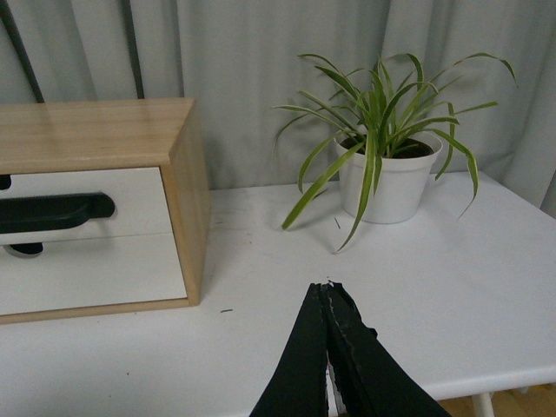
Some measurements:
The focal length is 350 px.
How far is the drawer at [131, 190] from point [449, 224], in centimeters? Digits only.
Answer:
52.7
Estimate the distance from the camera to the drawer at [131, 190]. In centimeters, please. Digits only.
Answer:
35.1
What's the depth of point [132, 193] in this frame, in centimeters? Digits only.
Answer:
35.3
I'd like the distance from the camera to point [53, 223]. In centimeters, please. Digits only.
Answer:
32.9
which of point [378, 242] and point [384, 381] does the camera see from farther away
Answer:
point [378, 242]
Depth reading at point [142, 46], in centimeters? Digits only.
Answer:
53.7
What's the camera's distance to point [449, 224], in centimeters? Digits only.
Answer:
61.3
